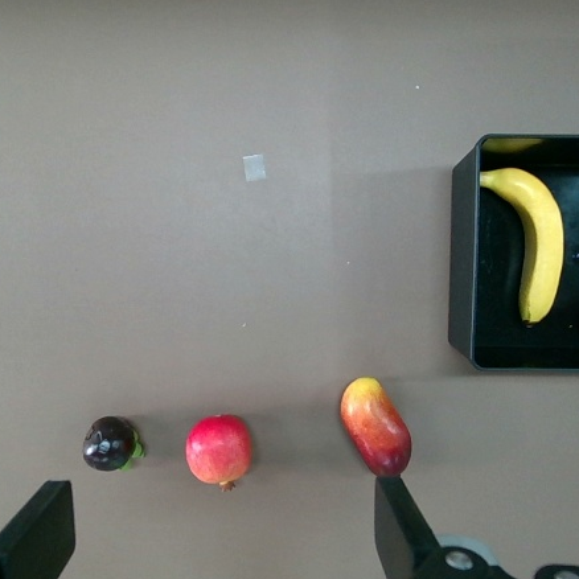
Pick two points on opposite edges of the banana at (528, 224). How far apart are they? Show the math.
True size ≈ 16.0 cm
Opposite edges: (511, 168), (552, 302)
Size in pixels = √((552 - 511)² + (302 - 168)²) = 140 px
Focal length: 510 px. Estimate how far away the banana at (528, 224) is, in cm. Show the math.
Distance from the camera = focal length × true size / size in pixels = 510 × 16.0 / 140 = 58.3 cm
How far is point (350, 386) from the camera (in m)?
0.606
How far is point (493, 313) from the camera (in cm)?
62.0
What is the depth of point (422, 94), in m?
0.604
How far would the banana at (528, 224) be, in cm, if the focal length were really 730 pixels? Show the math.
Distance from the camera = focal length × true size / size in pixels = 730 × 16.0 / 140 = 83.4 cm
